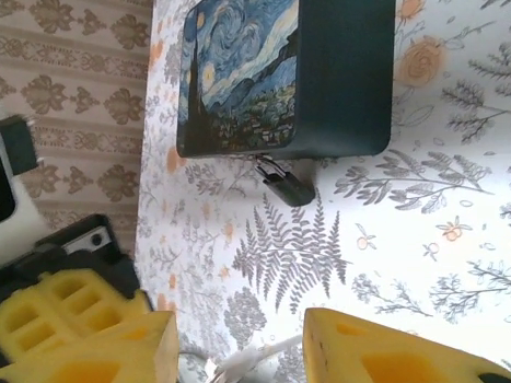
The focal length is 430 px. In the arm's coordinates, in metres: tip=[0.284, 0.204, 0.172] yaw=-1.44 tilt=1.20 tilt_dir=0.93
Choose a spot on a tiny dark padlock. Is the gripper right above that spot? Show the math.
Tiny dark padlock: at (289, 186)
Going straight down, the gripper lands: right of the picture
Gap right in the picture: about -0.162 m
Gap up in the picture: about 0.079 m
Picture right, in the arm's axes = (cos(yaw), sin(yaw)) = (cos(-1.44), sin(-1.44)) = (0.130, -0.991)
Picture up, in the arm's axes = (-sin(yaw), cos(yaw)) = (0.991, 0.130)
Move = gap right * picture right + gap up * picture up = -0.162 * (0.130, -0.991) + 0.079 * (0.991, 0.130) = (0.057, 0.171) m
Target = tip + move = (0.284, 0.204) + (0.057, 0.171) = (0.341, 0.375) m
Distance to move = sqrt(0.057^2 + 0.171^2) = 0.180 m
Lined up (within 0.02 m)? 0.180 >= 0.02, so no
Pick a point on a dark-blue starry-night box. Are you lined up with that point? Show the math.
Dark-blue starry-night box: at (320, 47)
Going straight down, the gripper lands: right of the picture
Gap right in the picture: about -0.073 m
Gap up in the picture: about 0.134 m
Picture right, in the arm's axes = (cos(yaw), sin(yaw)) = (cos(-1.44), sin(-1.44)) = (0.130, -0.991)
Picture up, in the arm's axes = (-sin(yaw), cos(yaw)) = (0.991, 0.130)
Move = gap right * picture right + gap up * picture up = -0.073 * (0.130, -0.991) + 0.134 * (0.991, 0.130) = (0.123, 0.090) m
Target = tip + move = (0.284, 0.204) + (0.123, 0.090) = (0.407, 0.294) m
Distance to move = sqrt(0.123^2 + 0.090^2) = 0.152 m
Lined up (within 0.02 m)? 0.152 >= 0.02, so no
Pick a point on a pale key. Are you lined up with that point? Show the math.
Pale key: at (248, 364)
Going straight down, the gripper lands: right of the picture
Gap right in the picture: about -0.270 m
Gap up in the picture: about -0.058 m
Picture right, in the arm's axes = (cos(yaw), sin(yaw)) = (cos(-1.44), sin(-1.44)) = (0.130, -0.991)
Picture up, in the arm's axes = (-sin(yaw), cos(yaw)) = (0.991, 0.130)
Move = gap right * picture right + gap up * picture up = -0.270 * (0.130, -0.991) + (-0.058) * (0.991, 0.130) = (-0.093, 0.260) m
Target = tip + move = (0.284, 0.204) + (-0.093, 0.260) = (0.191, 0.464) m
Distance to move = sqrt((-0.093)^2 + 0.260^2) = 0.276 m
Lined up (within 0.02 m)? 0.276 >= 0.02, so no
